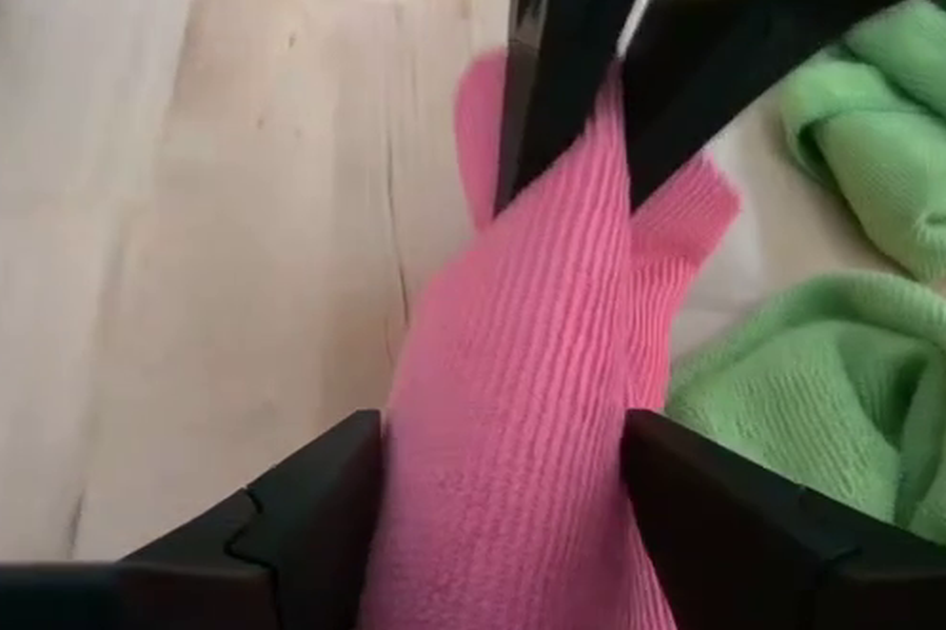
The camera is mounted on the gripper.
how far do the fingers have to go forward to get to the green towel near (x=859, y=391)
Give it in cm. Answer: around 4.8 cm
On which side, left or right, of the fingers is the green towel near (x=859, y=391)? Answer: right
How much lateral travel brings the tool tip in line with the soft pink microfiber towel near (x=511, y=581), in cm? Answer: 0.3 cm to the left
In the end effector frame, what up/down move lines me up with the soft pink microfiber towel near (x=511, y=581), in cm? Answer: 0.6 cm down
